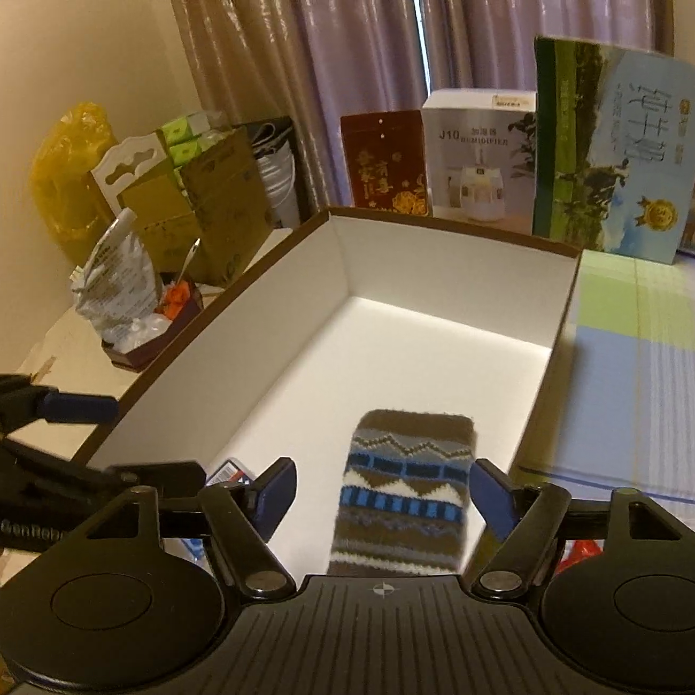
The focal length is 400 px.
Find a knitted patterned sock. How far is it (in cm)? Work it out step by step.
Position in the image: (403, 498)
Opposite edges: (341, 489), (466, 503)
Apparent span = √((466 - 341)² + (503 - 489)²) = 126 px
True span ≈ 8.7 cm
Depth = focal length × true span / apparent span = 400 × 8.7 / 126 = 27.6 cm
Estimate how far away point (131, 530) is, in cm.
7.1
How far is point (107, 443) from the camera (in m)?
0.22
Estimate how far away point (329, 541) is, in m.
0.27
